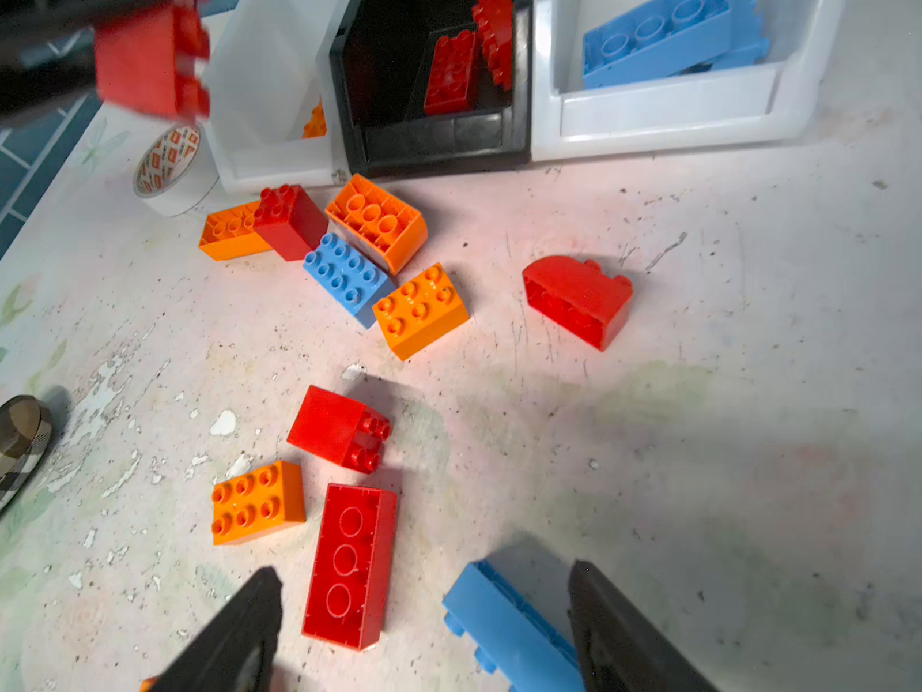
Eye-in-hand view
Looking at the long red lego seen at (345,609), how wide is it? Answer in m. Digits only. 0.037
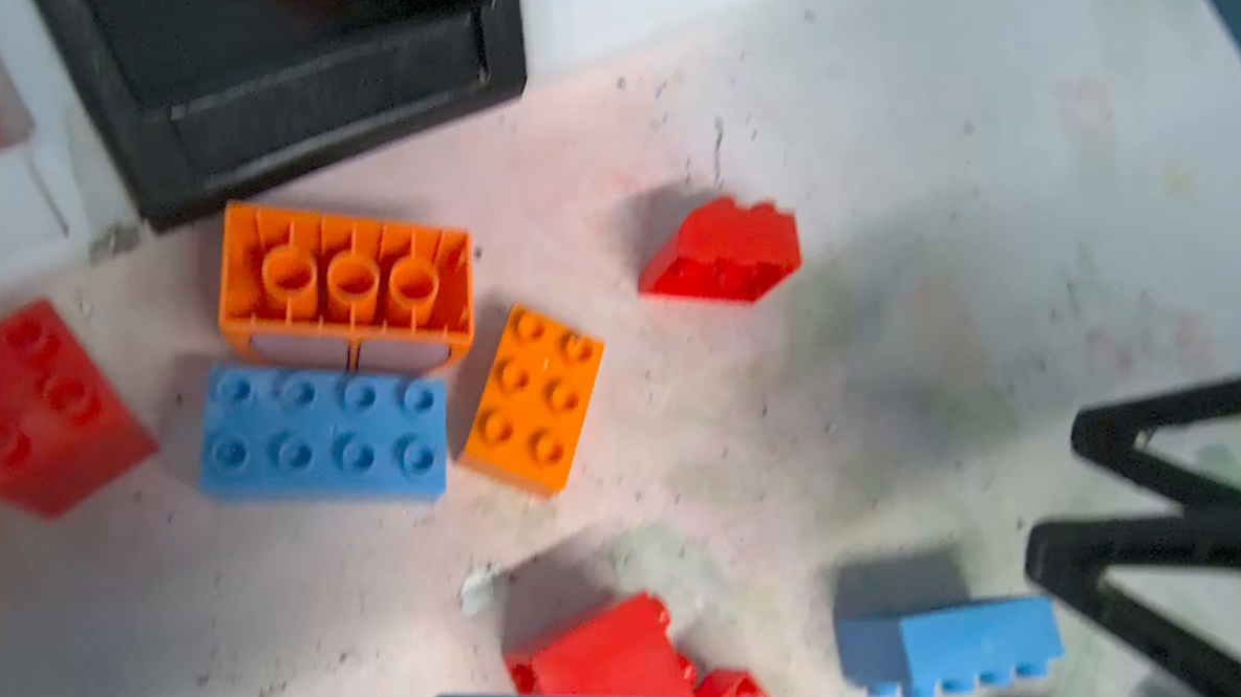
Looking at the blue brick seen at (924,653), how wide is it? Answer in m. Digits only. 0.026
